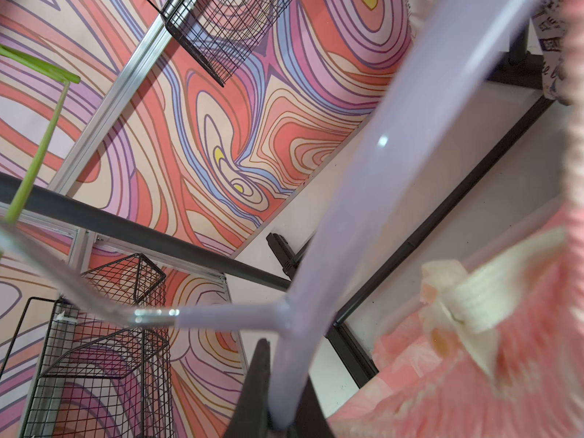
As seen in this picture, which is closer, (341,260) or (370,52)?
(341,260)

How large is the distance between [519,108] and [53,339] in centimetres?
83.9

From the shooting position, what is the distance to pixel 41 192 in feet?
0.662

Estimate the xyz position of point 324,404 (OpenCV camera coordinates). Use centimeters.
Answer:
(5.7, 31.4, 45.4)

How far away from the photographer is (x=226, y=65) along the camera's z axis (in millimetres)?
472

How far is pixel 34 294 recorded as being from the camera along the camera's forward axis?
384mm

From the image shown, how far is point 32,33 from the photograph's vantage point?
13.25 inches

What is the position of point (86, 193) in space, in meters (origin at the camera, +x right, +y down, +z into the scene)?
(-0.443, -0.051, 0.494)

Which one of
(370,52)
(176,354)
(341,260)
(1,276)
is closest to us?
(341,260)

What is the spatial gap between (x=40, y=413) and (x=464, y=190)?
2.294ft

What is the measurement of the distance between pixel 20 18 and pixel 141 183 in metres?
0.293

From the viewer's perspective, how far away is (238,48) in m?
0.463

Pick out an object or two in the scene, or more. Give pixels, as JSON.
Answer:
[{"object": "lilac hanger", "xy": [373, 187]}, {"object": "blurred white drawstring", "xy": [484, 299]}]

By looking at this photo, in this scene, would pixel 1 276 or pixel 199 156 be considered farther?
pixel 199 156

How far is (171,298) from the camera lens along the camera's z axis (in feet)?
1.983

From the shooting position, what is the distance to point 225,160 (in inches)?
23.13

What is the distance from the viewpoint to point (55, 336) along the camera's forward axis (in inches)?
13.62

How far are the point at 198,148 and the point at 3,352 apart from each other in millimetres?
442
